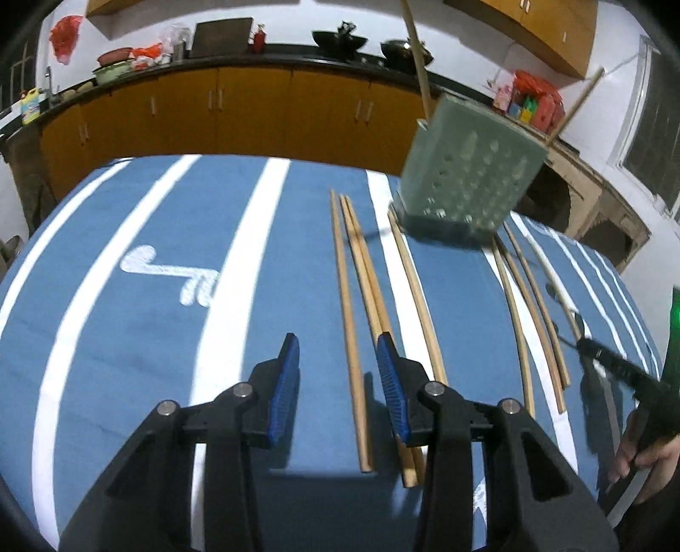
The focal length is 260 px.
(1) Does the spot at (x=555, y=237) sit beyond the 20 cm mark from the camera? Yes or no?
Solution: Yes
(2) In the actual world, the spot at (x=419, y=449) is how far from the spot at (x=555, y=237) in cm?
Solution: 50.5 cm
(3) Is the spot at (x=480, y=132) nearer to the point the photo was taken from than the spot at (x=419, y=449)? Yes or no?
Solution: No
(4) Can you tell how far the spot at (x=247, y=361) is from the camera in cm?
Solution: 14.3 cm
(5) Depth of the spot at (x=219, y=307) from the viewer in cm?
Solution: 16.3 cm
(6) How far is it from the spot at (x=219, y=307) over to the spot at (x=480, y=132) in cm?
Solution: 24.6 cm
